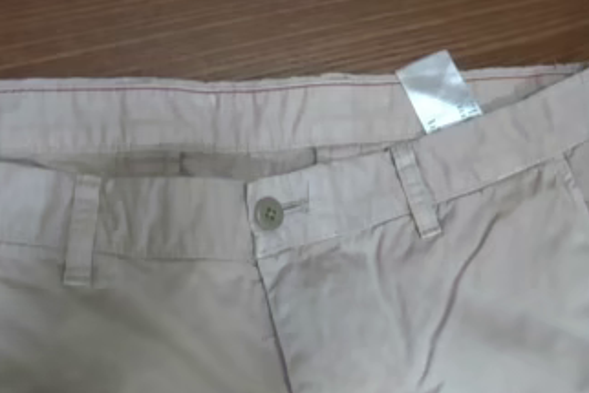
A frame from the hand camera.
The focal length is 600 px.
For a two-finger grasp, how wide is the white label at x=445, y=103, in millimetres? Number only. 34
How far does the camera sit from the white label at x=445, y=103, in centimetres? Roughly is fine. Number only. 35
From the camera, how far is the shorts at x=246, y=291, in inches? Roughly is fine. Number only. 13
